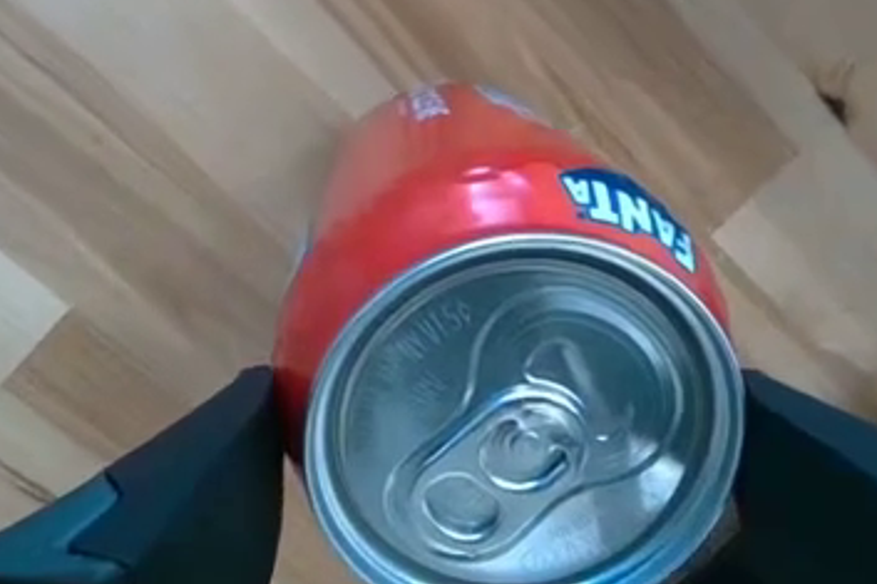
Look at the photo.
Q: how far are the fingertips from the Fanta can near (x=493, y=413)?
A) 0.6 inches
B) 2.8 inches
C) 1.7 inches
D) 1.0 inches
A
